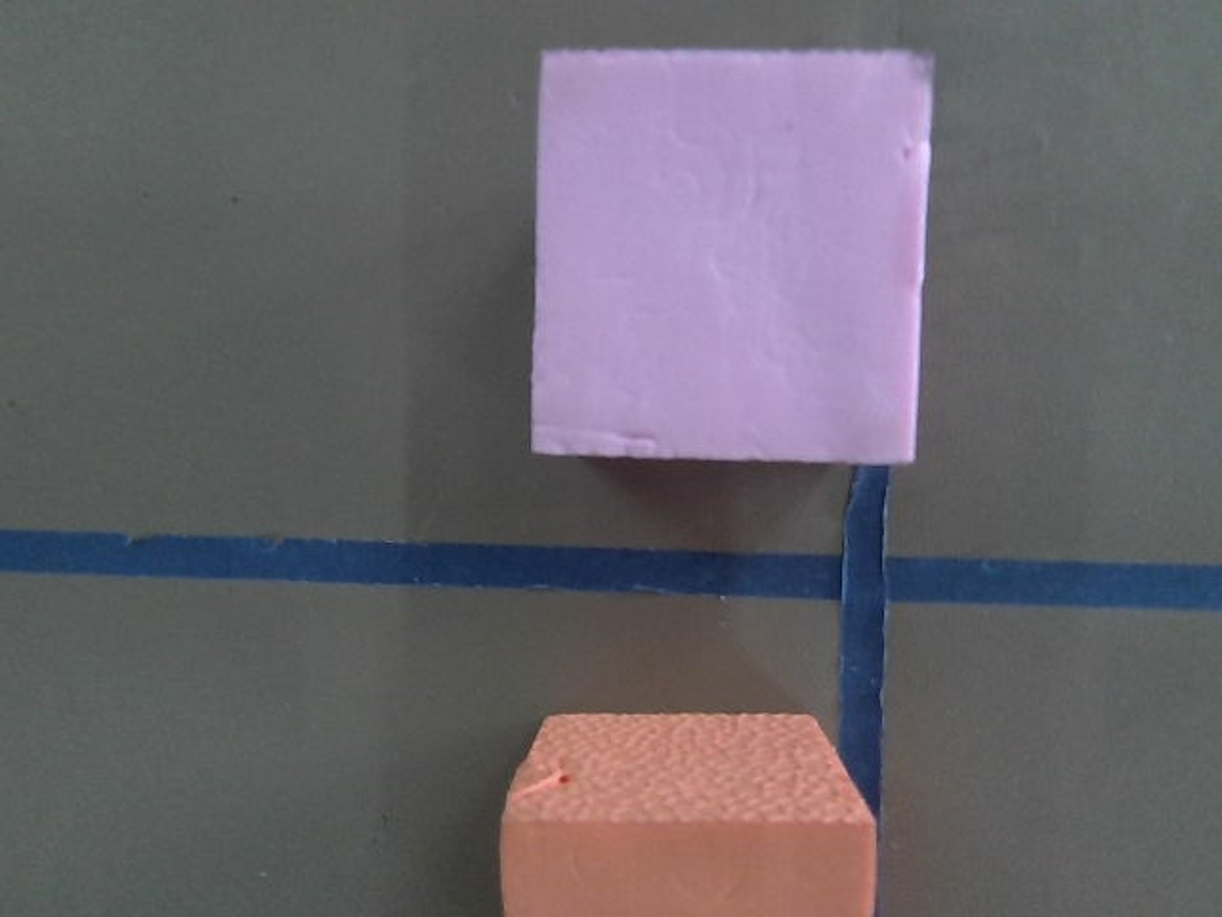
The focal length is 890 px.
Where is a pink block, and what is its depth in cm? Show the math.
Position in the image: (728, 260)
Opposite edges: (725, 459), (736, 52)
Size in the image = √((736 − 725)² + (459 − 52)²) = 407 px
Real size ≈ 6.3 cm
Distance from the camera = focal length × real size / size in the image = 890 × 6.3 / 407 = 13.8 cm
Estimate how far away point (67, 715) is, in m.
0.20
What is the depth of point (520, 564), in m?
0.20
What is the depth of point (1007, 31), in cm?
19.1
